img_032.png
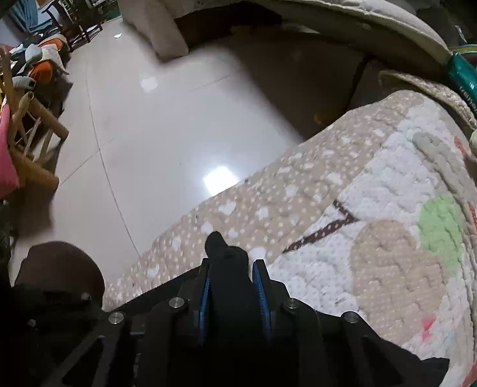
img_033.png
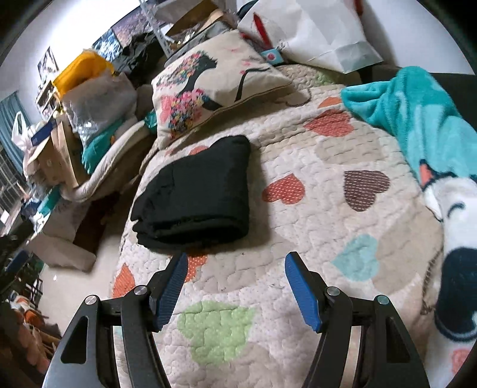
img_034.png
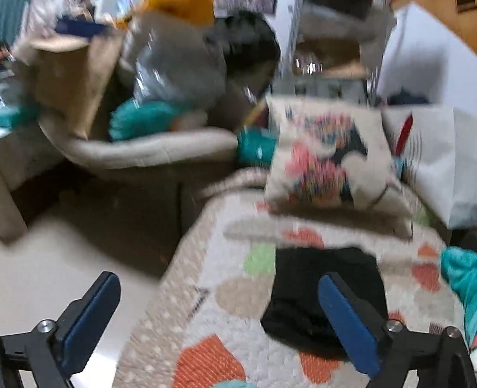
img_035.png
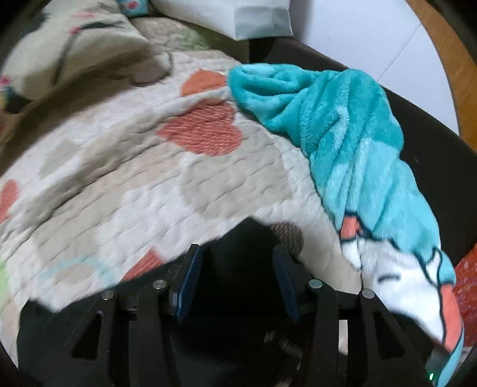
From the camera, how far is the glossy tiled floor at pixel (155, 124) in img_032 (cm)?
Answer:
60.5
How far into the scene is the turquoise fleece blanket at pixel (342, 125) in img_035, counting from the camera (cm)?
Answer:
16.9
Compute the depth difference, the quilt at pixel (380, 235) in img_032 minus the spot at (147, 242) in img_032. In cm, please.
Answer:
-34.8
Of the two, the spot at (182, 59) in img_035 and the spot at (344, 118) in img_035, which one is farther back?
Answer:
spot at (182, 59) in img_035
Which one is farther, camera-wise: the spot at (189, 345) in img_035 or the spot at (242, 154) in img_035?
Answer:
spot at (242, 154) in img_035
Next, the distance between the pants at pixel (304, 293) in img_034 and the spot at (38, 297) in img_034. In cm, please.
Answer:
80.5
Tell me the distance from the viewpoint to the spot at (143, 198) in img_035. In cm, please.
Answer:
15.9
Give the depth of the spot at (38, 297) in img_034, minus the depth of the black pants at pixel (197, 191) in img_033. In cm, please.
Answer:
28.5
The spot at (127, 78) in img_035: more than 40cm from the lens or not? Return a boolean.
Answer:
false
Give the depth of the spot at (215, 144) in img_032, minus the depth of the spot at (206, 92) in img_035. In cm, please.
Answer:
36.7
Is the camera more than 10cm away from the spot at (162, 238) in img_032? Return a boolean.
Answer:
true
